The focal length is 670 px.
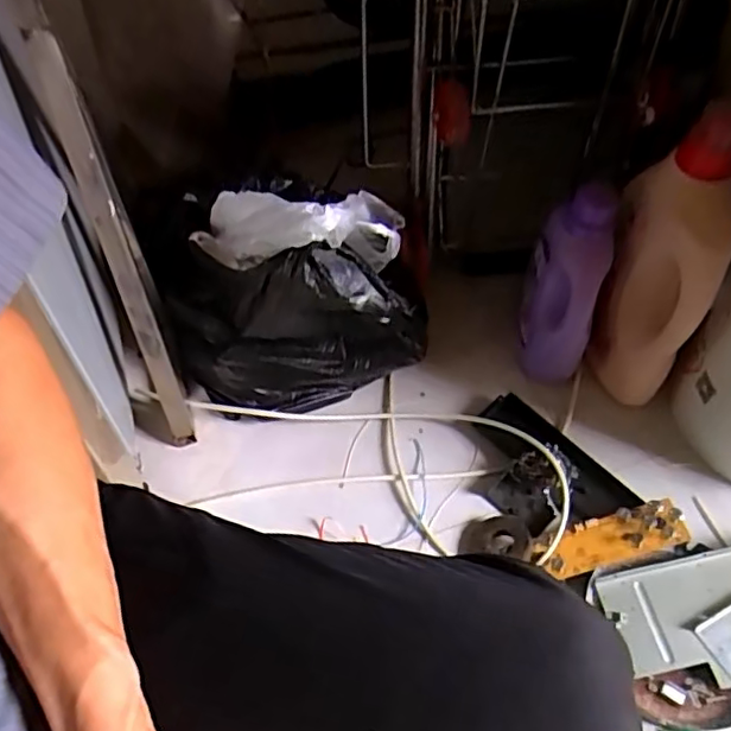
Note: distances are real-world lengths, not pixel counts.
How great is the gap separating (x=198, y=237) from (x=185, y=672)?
0.53 m

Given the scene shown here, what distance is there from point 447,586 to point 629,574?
1.591 feet

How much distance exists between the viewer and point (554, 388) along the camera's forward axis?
0.91m

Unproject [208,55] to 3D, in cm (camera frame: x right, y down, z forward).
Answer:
(-18.9, -37.4, 81.7)

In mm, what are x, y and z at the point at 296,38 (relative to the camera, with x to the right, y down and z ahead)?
(-98, -460, 957)

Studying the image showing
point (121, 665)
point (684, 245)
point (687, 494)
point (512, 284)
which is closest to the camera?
point (121, 665)

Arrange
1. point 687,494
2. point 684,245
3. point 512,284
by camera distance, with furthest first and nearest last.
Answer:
point 512,284, point 687,494, point 684,245

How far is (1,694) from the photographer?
331 mm

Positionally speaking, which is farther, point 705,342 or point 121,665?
point 705,342

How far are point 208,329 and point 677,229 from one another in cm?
55.1

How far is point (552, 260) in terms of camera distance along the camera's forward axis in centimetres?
82.7

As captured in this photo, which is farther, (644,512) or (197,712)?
(644,512)

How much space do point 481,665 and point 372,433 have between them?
0.55 metres

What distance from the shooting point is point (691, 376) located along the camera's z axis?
844 millimetres

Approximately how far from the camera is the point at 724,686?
0.70m

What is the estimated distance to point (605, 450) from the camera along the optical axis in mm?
878

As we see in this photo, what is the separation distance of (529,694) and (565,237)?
0.59 m

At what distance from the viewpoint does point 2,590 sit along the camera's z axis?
33.2 centimetres

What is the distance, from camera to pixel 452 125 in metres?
0.81

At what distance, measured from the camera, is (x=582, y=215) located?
0.78 metres

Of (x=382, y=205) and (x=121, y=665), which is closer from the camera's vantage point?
(x=121, y=665)

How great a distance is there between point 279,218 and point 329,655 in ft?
1.49

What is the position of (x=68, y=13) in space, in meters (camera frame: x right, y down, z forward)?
(-0.368, -0.435, 0.838)
